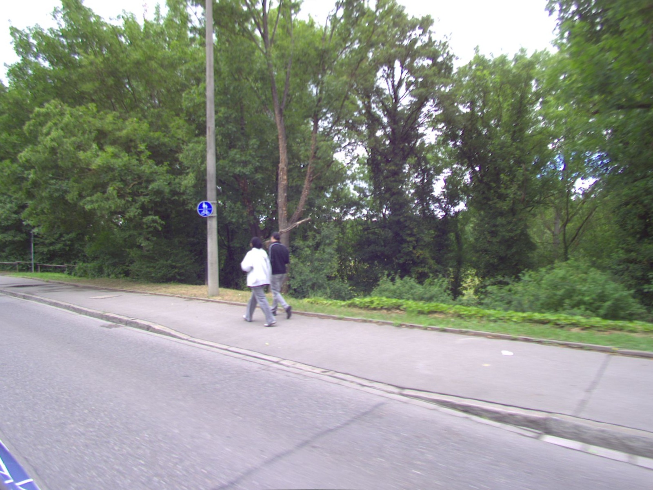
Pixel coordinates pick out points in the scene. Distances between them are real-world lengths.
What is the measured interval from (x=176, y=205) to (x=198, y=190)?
140cm

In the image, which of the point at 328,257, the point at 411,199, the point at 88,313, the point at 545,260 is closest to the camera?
the point at 88,313

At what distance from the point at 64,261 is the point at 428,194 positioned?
27.6 metres

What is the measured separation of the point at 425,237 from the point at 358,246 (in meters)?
4.76

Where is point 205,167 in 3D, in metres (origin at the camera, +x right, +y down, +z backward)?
(-4.18, -2.61, -13.96)

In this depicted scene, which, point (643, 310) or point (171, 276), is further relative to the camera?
point (171, 276)

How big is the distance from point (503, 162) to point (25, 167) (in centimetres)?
2024

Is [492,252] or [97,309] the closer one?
[97,309]

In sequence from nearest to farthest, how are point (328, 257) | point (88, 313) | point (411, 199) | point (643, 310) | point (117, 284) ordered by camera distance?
point (643, 310)
point (88, 313)
point (328, 257)
point (117, 284)
point (411, 199)

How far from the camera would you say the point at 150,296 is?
13.1m

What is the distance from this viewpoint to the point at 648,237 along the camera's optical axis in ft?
59.7

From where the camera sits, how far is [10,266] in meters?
30.4

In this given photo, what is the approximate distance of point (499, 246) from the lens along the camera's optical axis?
21094 millimetres

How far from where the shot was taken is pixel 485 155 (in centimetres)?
2473

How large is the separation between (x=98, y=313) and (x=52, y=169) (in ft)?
22.0

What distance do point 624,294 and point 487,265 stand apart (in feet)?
42.6

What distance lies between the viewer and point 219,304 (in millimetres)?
10727

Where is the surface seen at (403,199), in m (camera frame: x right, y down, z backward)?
(3.78, -2.20, -20.16)

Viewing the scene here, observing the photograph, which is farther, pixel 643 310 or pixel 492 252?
pixel 492 252

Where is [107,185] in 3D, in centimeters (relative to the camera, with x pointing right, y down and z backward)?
(-772, -203, -1410)

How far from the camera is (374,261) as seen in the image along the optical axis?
2299 cm

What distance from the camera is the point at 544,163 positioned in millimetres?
22988

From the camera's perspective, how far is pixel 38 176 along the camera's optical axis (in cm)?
1353
